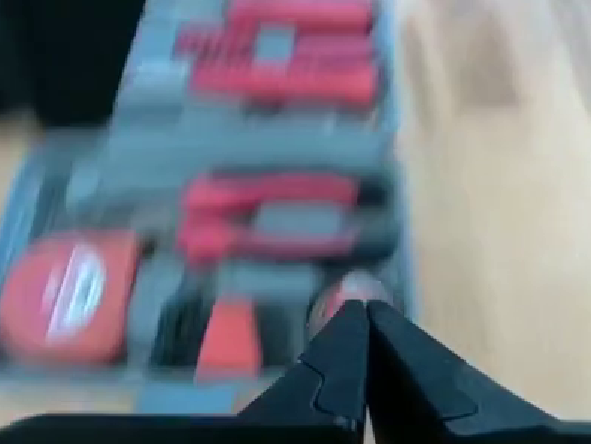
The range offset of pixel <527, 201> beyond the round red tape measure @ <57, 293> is 4.5 centimeters.
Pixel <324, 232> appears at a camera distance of 25.0 centimeters.
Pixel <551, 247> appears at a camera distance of 26.0 centimeters.
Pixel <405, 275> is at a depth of 24.5 centimeters.
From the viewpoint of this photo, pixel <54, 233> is 25.4 centimeters away.
